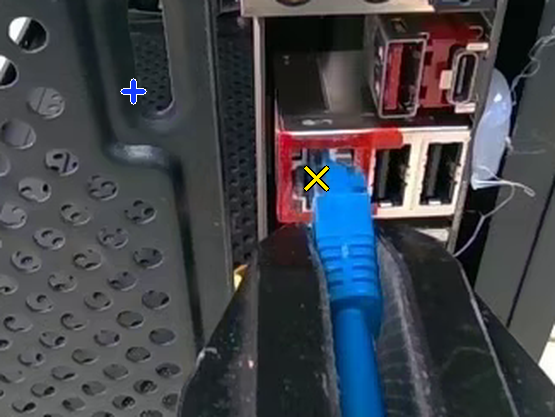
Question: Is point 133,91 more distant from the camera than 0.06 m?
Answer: Yes

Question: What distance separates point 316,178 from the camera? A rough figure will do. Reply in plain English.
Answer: Relative to the camera, point 316,178 sits at a depth of 0.11 m.

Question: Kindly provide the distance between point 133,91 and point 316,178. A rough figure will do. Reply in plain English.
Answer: The distance from point 133,91 to point 316,178 is 0.03 m.

